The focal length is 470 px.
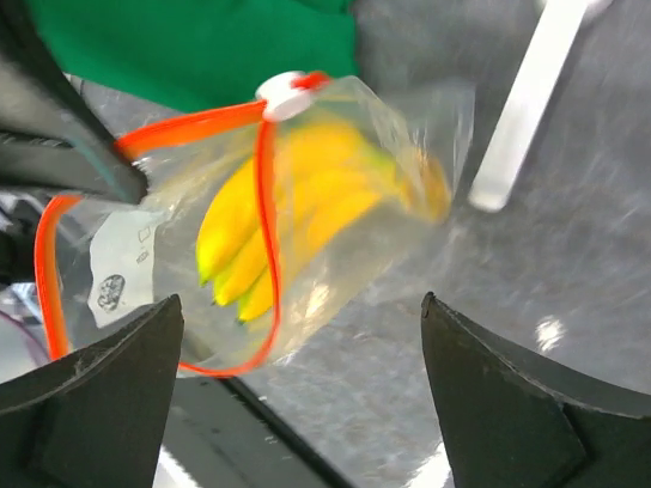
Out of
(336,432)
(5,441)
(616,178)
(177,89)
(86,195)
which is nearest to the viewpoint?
(5,441)

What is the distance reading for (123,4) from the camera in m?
0.34

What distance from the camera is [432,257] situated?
0.42 metres

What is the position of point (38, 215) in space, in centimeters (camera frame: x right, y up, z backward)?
(-38.9, 3.8, -61.6)

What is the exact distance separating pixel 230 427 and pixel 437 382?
0.42 m

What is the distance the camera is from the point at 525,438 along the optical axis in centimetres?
8.0

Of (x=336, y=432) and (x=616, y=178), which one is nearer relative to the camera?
(x=616, y=178)

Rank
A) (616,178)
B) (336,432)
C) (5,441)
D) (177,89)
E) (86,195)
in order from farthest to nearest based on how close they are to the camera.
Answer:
(336,432), (177,89), (616,178), (86,195), (5,441)

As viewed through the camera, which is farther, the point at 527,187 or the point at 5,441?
the point at 527,187

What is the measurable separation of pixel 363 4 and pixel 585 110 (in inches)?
8.70

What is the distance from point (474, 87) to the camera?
1.330ft

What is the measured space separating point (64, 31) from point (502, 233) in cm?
36.4

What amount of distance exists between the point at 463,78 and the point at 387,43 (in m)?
0.08

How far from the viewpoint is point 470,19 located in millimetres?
407

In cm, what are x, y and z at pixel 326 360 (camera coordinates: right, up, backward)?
(0.0, -11.3, -45.4)

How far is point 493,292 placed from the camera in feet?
1.30

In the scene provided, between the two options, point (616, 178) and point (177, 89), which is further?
point (177, 89)

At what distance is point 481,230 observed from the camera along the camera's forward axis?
0.40 meters

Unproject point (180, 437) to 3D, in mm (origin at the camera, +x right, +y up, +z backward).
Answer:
(-164, -218, -519)

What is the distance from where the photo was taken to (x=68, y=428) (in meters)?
0.08

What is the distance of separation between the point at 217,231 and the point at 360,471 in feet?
0.91

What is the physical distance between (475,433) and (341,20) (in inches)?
16.28

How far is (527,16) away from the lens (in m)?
0.39
